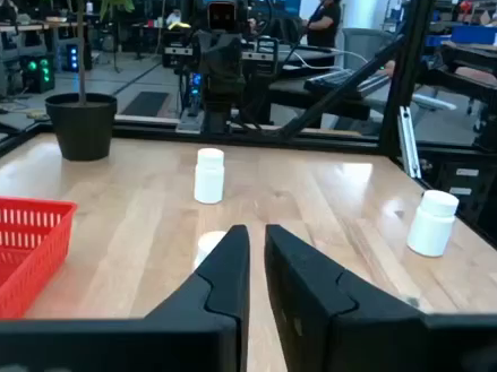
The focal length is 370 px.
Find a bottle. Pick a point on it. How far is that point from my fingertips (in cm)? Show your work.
Where the fingertips would meet: pixel (253, 236), depth ≈ 11.0 cm
Bottle: pixel (210, 162), depth ≈ 49.5 cm
Forward = object depth - fingertip depth = 49.5 - 11.0 = 38.5 cm
Right of the fingertips ≈ -2.3 cm
Down from the fingertips ≈ -3.3 cm
Distance = √(forward² + right² + down²) = √(38.5² + (-2.3)² + (-3.3)²) = 38.7 cm
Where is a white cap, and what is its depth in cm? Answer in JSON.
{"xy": [438, 204], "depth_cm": 40.4}
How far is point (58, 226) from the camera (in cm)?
33.4
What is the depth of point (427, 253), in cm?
42.7
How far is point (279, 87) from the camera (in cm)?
108.5
